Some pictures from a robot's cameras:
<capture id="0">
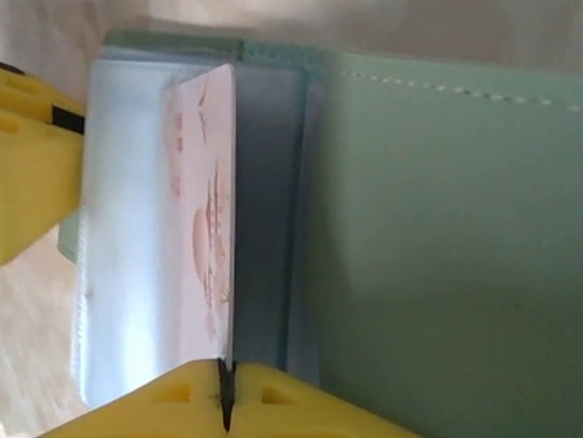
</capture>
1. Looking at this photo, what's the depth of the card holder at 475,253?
I'd say 74 mm.
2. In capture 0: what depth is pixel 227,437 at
It's 71 mm away.
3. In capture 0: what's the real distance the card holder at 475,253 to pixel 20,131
Just about 115 mm.
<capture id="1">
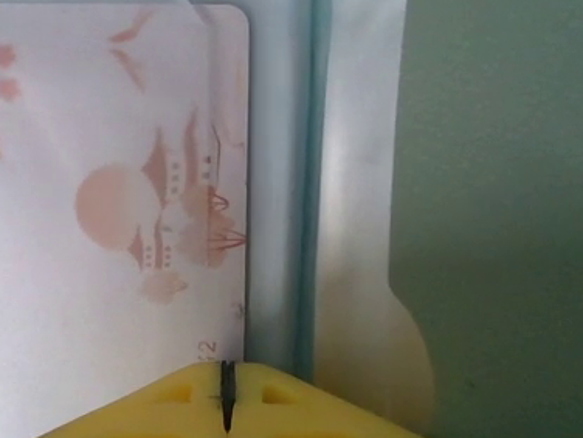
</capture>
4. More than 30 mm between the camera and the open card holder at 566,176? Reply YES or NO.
YES.
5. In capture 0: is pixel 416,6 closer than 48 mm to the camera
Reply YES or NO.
NO.
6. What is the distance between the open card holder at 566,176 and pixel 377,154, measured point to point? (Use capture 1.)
It's about 24 mm.
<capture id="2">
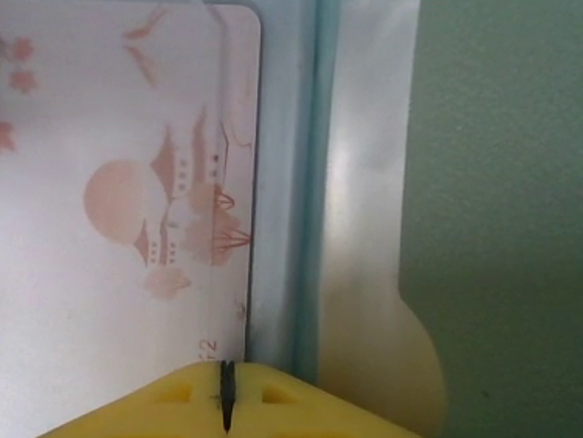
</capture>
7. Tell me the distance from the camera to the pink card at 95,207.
Its depth is about 87 mm.
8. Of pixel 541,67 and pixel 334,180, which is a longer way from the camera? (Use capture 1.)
Pixel 334,180 sits farther back.
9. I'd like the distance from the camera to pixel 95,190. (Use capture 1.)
I'd say 87 mm.
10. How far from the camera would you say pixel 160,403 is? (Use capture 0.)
Approximately 78 mm.
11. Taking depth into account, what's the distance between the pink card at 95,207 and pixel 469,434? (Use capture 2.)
57 mm
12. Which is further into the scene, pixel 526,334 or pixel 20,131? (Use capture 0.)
Pixel 20,131 sits farther back.
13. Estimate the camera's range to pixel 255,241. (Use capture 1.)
89 mm from the camera.
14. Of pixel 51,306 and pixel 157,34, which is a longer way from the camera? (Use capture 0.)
Pixel 51,306 is farther.
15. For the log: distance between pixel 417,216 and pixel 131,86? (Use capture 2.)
It comes to 42 mm.
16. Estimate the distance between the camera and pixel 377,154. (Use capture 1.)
The depth is 81 mm.
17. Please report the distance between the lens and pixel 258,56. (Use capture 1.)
Maybe 82 mm.
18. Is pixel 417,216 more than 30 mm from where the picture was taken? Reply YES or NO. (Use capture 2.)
YES.
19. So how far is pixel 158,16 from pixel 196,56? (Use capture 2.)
8 mm
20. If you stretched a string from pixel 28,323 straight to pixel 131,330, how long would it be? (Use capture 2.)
It comes to 16 mm.
